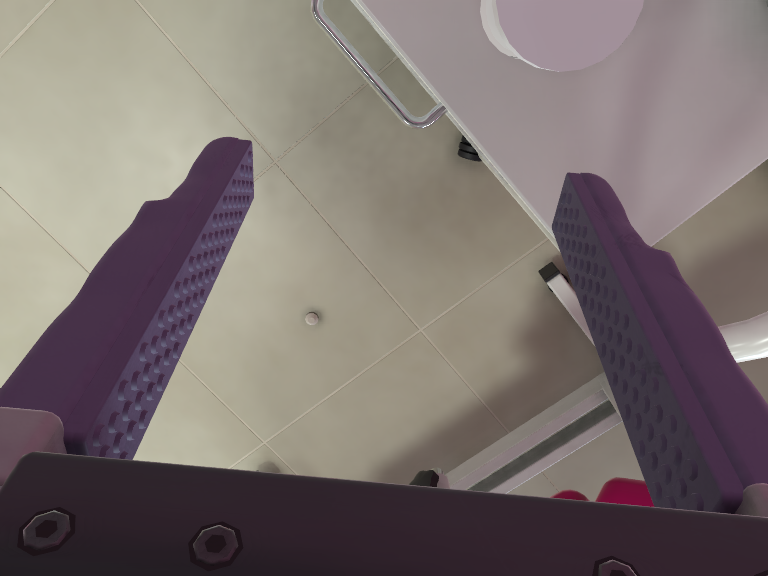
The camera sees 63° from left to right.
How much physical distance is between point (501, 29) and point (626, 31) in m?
0.07

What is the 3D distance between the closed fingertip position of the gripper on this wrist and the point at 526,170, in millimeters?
303

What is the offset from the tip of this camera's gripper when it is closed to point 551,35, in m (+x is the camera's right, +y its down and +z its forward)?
(0.082, -0.106, 0.163)

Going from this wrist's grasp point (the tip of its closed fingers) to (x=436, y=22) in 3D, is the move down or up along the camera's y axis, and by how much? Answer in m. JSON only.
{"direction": "up", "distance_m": 0.148}

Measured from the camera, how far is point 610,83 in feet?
1.40

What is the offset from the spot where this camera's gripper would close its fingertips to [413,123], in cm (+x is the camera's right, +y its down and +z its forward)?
(1.8, -10.9, 35.0)

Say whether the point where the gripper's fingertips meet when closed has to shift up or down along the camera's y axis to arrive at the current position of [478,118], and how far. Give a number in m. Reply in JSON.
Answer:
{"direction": "up", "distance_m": 0.091}

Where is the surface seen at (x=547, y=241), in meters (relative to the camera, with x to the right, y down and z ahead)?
(0.328, -0.093, 1.253)

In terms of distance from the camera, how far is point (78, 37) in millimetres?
1126

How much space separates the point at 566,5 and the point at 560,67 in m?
0.03

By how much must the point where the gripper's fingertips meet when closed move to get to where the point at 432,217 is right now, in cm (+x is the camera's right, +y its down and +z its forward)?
(9.0, -11.2, 107.2)

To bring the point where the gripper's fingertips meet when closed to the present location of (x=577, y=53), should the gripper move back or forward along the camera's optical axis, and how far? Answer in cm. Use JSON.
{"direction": "forward", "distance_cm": 16.6}

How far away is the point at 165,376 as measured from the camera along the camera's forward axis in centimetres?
10.6

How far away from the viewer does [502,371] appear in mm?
1358

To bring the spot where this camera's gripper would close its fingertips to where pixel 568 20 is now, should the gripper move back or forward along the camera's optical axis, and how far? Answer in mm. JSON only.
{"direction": "forward", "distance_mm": 160}

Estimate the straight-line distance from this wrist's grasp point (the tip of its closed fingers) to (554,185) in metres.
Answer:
0.31

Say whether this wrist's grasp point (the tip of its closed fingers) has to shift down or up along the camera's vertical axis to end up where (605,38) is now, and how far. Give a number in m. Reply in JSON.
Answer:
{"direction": "up", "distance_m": 0.104}

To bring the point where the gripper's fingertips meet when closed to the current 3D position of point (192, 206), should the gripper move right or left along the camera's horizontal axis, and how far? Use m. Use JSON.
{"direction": "left", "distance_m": 0.045}

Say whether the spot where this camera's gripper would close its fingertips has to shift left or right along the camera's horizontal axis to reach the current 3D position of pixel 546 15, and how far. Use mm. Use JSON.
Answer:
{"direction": "right", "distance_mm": 79}

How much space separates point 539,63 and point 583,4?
0.115ft
